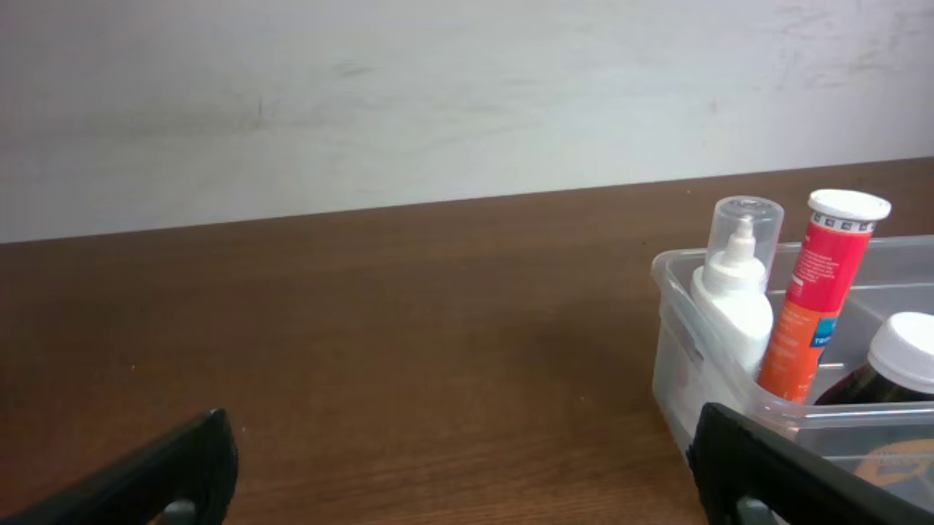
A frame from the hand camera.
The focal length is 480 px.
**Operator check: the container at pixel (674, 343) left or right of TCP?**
Right.

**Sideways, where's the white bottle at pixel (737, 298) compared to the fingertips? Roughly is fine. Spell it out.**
Right: fourteen centimetres.

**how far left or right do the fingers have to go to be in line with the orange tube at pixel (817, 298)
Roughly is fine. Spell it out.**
Right: twenty centimetres.

